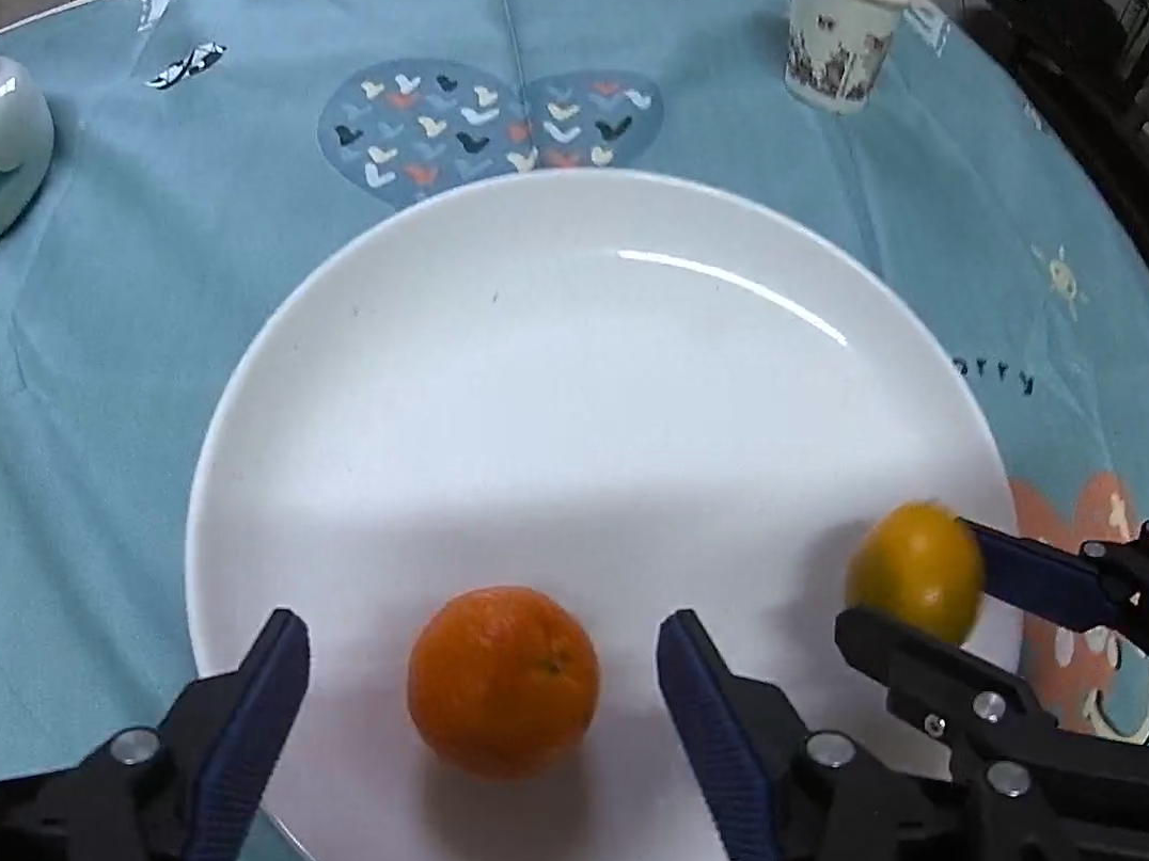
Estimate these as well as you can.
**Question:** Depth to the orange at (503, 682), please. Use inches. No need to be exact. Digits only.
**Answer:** 5

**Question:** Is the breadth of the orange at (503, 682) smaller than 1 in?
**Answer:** Nope.

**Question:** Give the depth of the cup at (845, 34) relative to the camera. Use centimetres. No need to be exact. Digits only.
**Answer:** 26

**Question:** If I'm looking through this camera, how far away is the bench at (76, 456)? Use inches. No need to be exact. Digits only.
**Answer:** 8

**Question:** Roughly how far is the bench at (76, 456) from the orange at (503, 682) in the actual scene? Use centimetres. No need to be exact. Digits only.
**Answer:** 17

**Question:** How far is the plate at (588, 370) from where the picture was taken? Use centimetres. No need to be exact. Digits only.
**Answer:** 22

